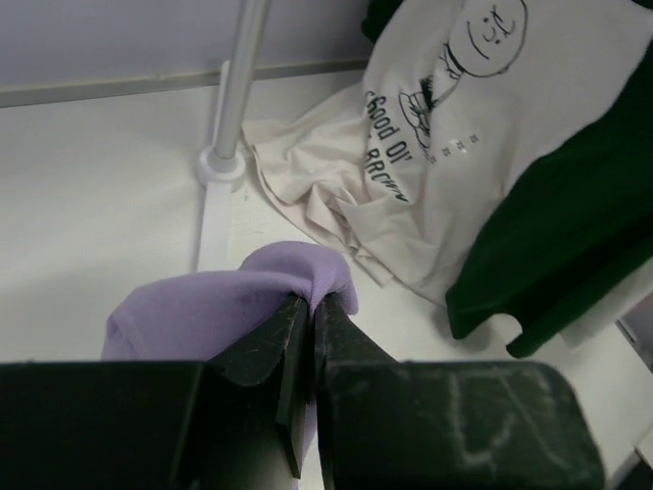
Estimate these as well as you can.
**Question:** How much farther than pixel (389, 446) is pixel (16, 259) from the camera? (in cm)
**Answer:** 35.1 cm

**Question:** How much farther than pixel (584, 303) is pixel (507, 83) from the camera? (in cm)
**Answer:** 5.9 cm

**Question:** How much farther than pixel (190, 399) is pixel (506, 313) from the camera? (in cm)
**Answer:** 46.2 cm

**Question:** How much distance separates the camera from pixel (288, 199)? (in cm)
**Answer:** 50.6 cm

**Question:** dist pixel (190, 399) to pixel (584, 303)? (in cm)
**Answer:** 43.1 cm

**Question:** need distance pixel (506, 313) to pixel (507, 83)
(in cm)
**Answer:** 27.2 cm

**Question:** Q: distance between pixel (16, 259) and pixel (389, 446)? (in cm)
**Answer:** 46.6 cm

